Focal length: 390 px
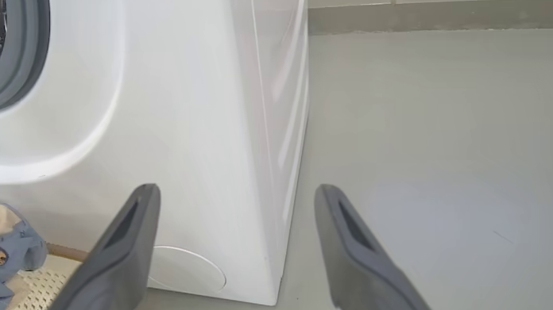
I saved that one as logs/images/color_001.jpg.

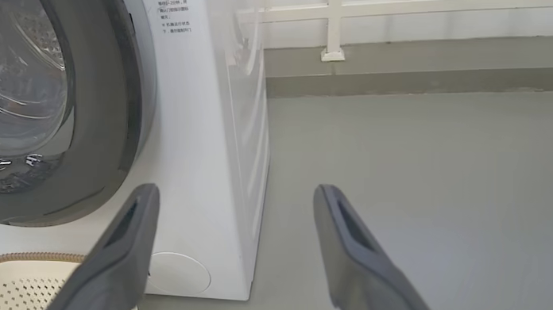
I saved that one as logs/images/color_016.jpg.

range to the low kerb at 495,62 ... 1176 mm
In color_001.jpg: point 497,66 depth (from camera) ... 829 mm
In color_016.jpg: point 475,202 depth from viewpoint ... 786 mm
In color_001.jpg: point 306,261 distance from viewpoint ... 516 mm
